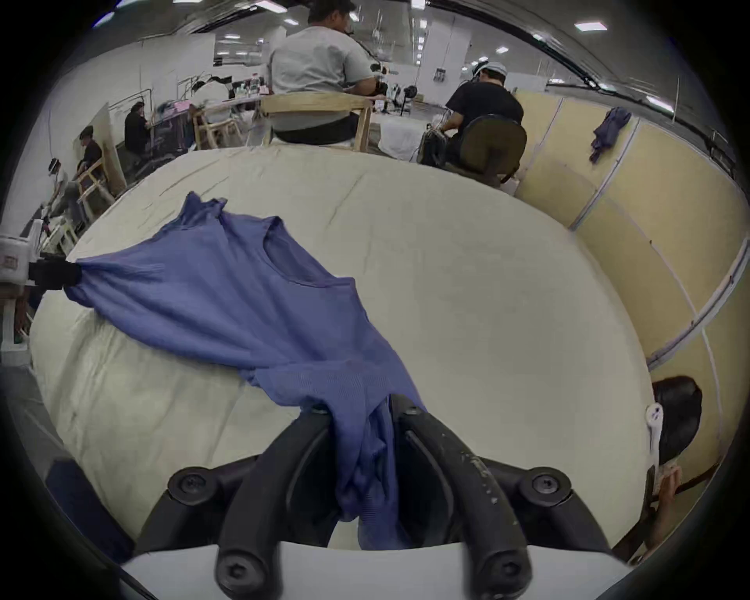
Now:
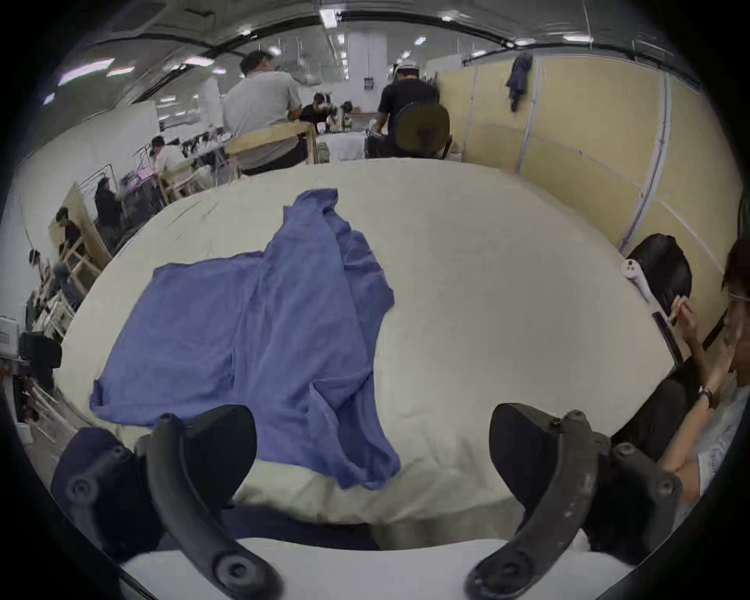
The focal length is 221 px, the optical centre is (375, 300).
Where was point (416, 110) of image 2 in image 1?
[494, 124]
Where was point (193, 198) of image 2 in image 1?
[208, 157]
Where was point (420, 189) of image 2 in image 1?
[488, 251]
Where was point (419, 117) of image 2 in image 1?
[494, 133]
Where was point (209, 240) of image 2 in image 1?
hidden
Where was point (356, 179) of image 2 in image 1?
[409, 203]
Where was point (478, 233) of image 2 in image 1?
[543, 368]
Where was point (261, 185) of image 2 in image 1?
[285, 167]
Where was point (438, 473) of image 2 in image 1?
out of view
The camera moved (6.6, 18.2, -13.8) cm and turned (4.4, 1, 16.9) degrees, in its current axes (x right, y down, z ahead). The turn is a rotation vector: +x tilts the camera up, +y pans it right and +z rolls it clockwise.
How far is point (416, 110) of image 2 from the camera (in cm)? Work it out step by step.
In image 1: (494, 124)
Lens distortion: too large to triangulate
Estimated depth ≈ 103.9 cm
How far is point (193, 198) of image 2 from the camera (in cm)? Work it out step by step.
In image 1: (208, 157)
Lens distortion: too large to triangulate
Estimated depth ≈ 74.7 cm
